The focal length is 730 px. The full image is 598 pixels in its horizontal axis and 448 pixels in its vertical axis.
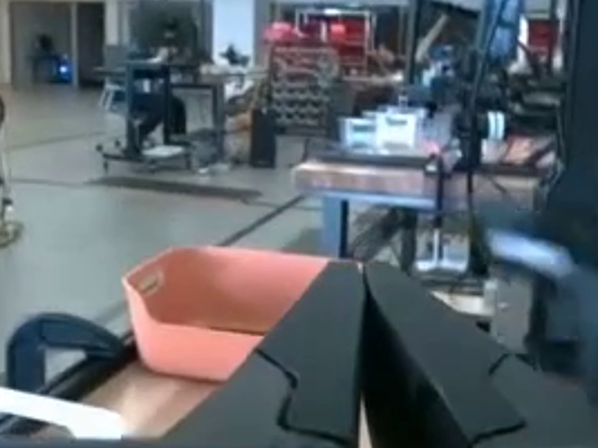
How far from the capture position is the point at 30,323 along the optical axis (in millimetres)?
629

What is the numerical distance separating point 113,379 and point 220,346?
0.101 meters

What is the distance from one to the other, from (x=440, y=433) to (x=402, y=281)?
1.25 inches

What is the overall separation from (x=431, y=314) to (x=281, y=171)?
5.240 m

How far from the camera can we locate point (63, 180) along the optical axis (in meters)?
5.204

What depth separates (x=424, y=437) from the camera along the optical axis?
73mm

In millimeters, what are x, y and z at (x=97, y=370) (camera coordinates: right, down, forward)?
(-168, 121, 616)

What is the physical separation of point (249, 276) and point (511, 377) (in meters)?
0.643

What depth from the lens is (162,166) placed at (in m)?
5.431

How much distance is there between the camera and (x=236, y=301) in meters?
0.714

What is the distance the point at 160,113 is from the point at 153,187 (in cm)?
56.5

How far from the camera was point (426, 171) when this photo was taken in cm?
172.0

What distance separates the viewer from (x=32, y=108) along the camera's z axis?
5.351 metres

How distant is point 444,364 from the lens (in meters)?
0.073

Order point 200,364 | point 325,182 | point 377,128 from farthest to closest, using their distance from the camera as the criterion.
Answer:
point 377,128
point 325,182
point 200,364

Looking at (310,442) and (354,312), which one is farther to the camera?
(354,312)

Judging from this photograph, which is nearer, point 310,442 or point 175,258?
point 310,442

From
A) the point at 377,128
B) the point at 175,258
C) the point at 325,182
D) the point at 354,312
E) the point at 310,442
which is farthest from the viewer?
the point at 377,128

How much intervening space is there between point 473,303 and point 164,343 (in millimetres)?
347

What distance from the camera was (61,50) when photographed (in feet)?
17.287

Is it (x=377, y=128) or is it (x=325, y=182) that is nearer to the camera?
(x=325, y=182)

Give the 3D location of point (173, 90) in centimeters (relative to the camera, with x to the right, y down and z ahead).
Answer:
(-90.8, -96.9, 521.1)

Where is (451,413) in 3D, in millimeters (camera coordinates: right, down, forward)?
(13, 17, 65)
